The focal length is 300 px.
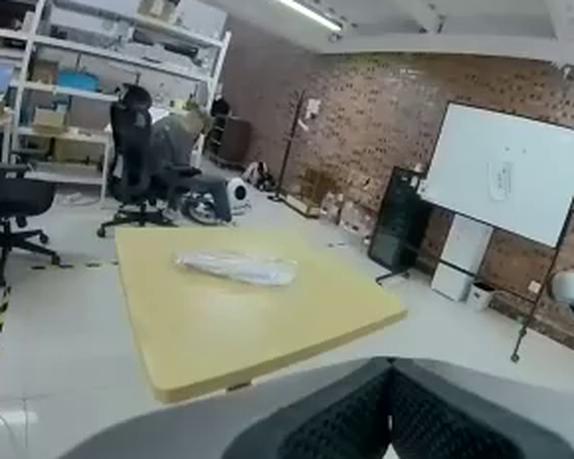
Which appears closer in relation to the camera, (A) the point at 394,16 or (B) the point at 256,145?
(A) the point at 394,16

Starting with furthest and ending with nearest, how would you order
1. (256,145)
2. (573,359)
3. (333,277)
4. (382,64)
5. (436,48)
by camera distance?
(256,145) → (382,64) → (436,48) → (573,359) → (333,277)

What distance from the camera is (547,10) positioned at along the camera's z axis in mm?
1601

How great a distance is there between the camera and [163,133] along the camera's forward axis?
234.6cm

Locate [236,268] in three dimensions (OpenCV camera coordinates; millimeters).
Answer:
(-121, 91, 734)

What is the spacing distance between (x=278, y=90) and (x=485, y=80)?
3.851 metres

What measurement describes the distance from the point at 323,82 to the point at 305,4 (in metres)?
1.520

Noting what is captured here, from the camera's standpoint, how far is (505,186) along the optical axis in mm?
1772

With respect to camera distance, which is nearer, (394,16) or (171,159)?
(171,159)

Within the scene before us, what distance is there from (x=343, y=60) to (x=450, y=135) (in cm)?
260.9

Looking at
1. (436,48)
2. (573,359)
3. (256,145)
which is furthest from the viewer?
(256,145)

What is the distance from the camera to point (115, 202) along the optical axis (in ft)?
9.897

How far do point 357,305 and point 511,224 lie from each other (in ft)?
5.897

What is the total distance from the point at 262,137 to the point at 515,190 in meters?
4.733

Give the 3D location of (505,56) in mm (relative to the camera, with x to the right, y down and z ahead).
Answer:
(2030, -1749, 2114)

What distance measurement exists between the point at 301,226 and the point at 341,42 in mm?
2845

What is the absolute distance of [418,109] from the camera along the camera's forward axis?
2.971 meters

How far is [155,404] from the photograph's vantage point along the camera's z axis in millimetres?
1166

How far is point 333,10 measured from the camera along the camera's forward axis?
3.606 meters

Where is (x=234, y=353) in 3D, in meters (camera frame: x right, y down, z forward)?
(-0.093, 0.203, 0.496)

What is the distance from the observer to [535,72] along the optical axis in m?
1.890

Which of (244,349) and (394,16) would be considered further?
(394,16)

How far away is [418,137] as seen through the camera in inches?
117.52
